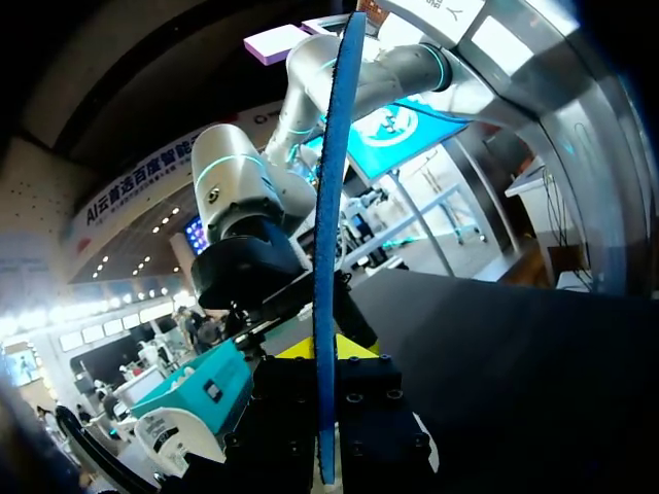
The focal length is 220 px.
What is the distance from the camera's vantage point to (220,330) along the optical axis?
2.46 meters

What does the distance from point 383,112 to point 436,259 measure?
2.02 meters

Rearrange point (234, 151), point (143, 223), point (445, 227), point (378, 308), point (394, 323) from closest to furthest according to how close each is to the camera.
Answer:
point (234, 151)
point (394, 323)
point (378, 308)
point (445, 227)
point (143, 223)

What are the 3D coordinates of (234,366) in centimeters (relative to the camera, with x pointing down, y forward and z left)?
(36.1, 57.1, 29.4)

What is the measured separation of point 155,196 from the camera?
487.7 cm

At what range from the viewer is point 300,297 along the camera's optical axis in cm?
18.5

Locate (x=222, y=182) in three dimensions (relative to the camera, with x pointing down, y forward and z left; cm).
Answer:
(-7.5, 20.7, 11.3)

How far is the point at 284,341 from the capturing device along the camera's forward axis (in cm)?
82.0

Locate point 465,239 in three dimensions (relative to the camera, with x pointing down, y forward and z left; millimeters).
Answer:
(-179, 2618, -1934)

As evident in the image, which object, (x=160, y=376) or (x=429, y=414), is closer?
(x=429, y=414)

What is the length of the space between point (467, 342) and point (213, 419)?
532 millimetres

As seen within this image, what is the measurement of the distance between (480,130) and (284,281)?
199.7 cm

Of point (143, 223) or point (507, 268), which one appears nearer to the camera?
point (507, 268)

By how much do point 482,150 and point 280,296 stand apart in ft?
6.36

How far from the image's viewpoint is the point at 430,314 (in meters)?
0.37

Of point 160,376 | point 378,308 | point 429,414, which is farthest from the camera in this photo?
point 160,376

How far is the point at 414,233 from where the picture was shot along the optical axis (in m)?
4.07

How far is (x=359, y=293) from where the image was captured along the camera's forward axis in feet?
2.79

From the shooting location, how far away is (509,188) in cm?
73.8

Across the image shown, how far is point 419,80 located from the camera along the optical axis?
0.959 ft

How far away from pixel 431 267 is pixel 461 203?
0.91 meters

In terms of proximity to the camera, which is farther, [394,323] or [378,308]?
[378,308]

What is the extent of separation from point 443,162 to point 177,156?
6800 millimetres
